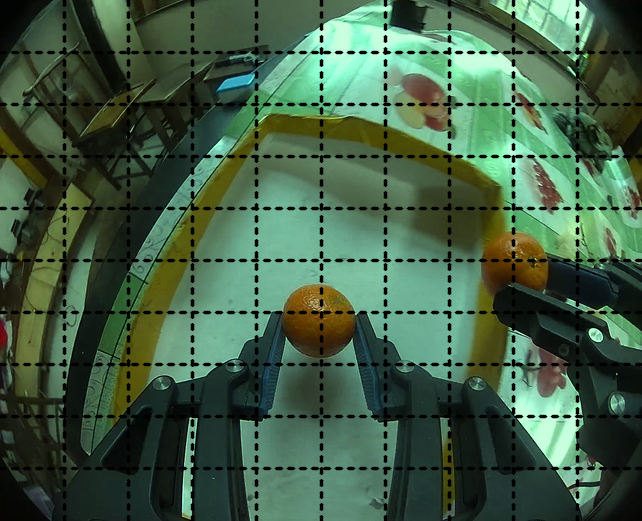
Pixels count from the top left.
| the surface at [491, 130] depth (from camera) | 9 inches |
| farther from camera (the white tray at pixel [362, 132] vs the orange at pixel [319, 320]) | The white tray |
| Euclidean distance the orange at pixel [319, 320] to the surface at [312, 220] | 3 inches |
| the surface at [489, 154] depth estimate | 8 inches |
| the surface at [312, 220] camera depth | 7 inches |
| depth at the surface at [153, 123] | 35 inches |
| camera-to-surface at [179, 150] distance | 8 inches |
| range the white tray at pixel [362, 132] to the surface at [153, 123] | 50 inches |
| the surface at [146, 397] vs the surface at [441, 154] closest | The surface at [146, 397] |
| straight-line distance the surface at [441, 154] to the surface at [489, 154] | 5 inches |
